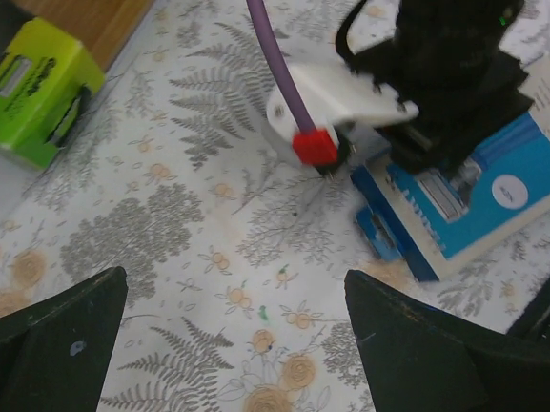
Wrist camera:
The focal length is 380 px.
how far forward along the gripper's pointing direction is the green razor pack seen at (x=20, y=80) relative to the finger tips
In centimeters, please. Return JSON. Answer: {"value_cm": 18.0}
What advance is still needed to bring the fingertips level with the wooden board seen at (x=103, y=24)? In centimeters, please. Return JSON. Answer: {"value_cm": 27.9}
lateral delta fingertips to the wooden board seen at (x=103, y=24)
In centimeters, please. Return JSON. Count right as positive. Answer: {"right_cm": -12.3}
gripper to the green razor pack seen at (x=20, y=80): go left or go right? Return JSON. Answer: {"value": "left"}
